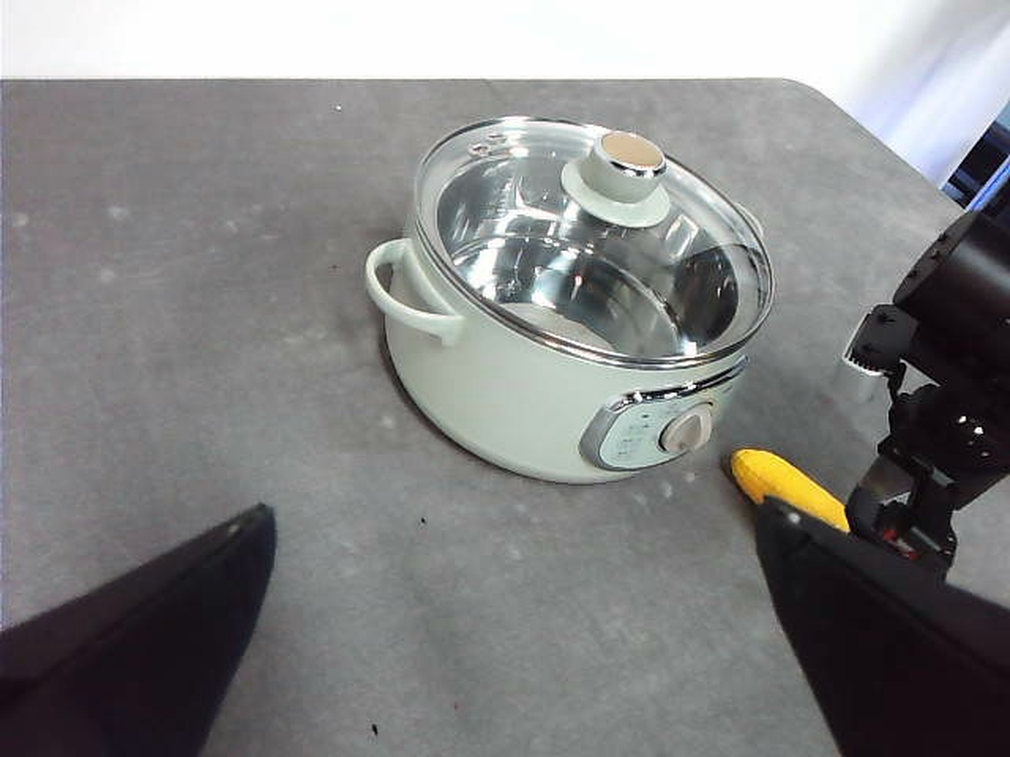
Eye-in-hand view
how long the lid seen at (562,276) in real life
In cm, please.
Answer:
approx. 23.5 centimeters
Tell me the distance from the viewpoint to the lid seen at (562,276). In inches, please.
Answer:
approx. 22.1 inches
